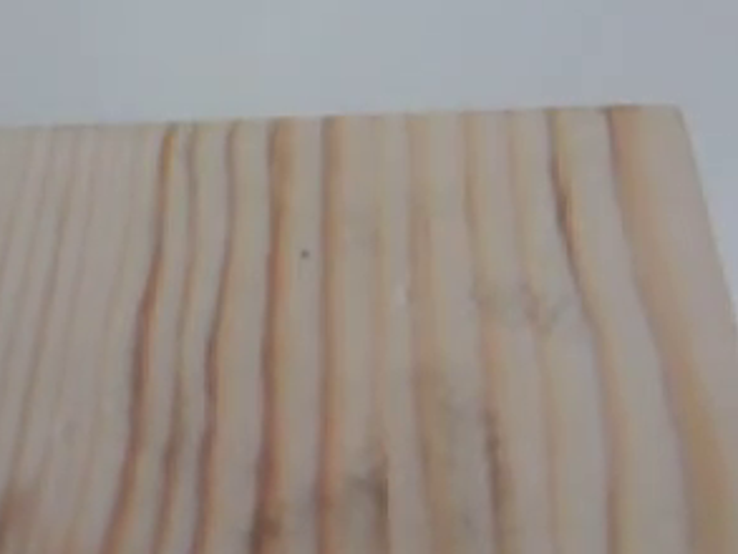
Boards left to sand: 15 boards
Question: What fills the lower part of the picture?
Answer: A piece of striped wood

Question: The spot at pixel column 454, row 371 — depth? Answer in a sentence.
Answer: Along the camera's viewing axis, the spot at pixel column 454, row 371 is 9.2 cm out.

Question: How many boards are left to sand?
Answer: There are 15 boards left to sand.

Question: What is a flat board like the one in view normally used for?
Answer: It is normally used for building things such as shelves or furniture.

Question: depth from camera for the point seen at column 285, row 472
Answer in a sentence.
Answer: The distance from the camera to the point seen at column 285, row 472 is 8.7 cm.

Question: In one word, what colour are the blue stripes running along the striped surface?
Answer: Brown

